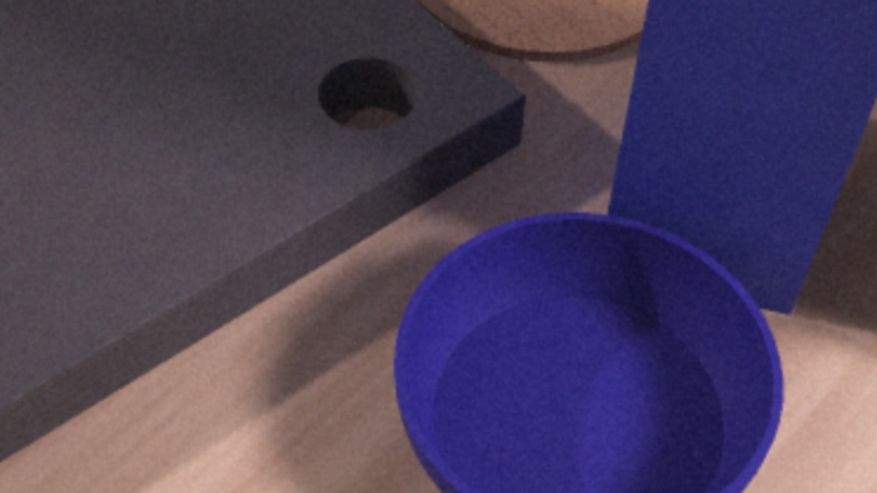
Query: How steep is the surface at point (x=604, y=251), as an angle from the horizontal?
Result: 77 degrees.
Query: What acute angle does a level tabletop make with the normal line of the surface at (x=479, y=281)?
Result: 18 degrees.
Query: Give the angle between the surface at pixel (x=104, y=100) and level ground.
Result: 0 degrees.
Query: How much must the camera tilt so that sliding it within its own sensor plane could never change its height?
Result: 38 degrees.
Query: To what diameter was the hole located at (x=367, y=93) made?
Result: 1.0 inches.
